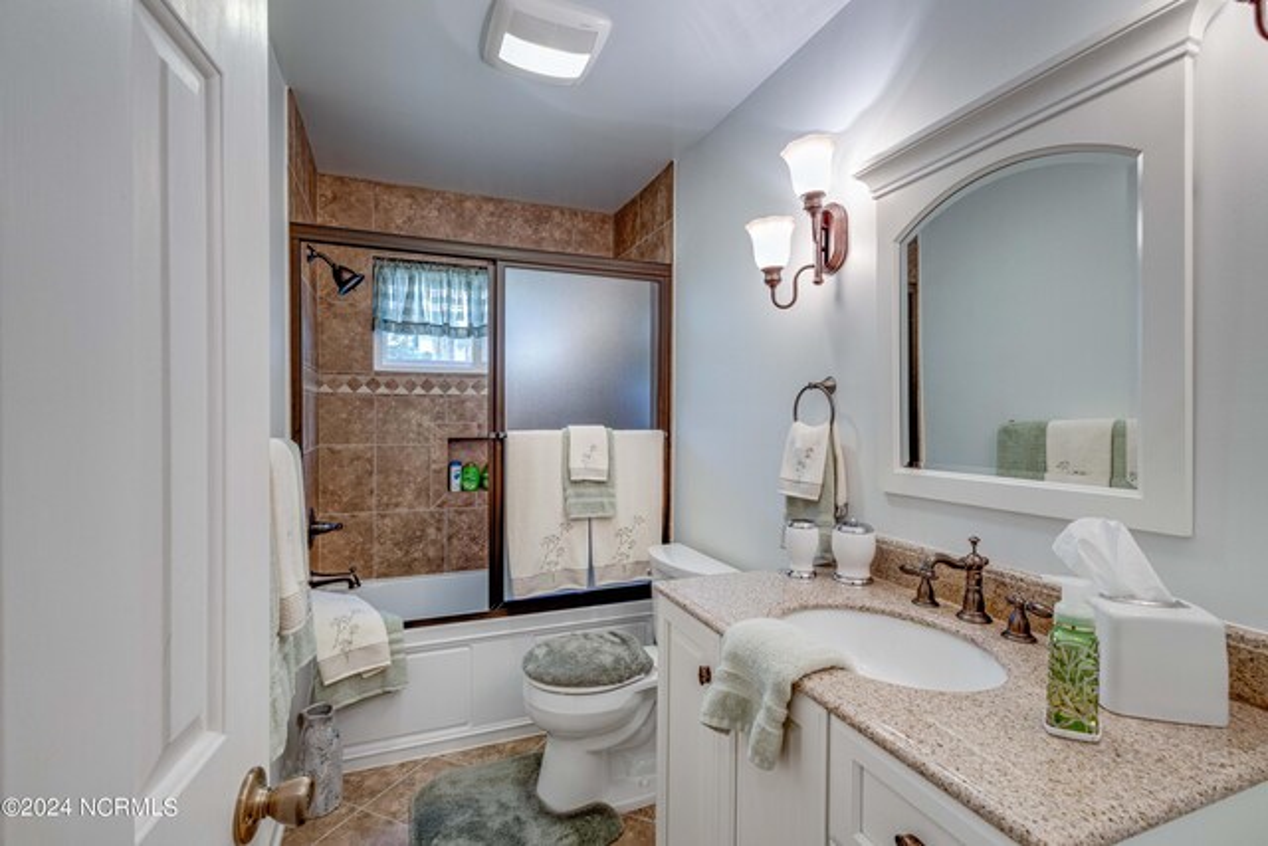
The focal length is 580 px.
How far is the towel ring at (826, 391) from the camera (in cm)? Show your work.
Endpoints: (829, 376), (829, 423)
True size: about 14.5 cm
Size in the image = 423 - 376 = 47 px
Distance = focal length * true size / size in the image = 580 * 14.5 / 47 = 178.9 cm
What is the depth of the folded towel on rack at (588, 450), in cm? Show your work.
Endpoints: (588, 425), (588, 481)
True size: about 24.1 cm
Size in the image = 481 - 425 = 56 px
Distance = focal length * true size / size in the image = 580 * 24.1 / 56 = 249.6 cm
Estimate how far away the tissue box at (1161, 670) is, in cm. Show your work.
Endpoints: (1099, 663), (1228, 664)
True size: about 18.6 cm
Size in the image = sqrt((1228 - 1099)^2 + (664 - 663)^2) = 129 px
Distance = focal length * true size / size in the image = 580 * 18.6 / 129 = 83.6 cm
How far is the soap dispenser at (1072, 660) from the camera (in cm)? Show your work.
Endpoints: (1072, 578), (1072, 739)
True size: about 22.1 cm
Size in the image = 739 - 578 = 161 px
Distance = focal length * true size / size in the image = 580 * 22.1 / 161 = 79.6 cm
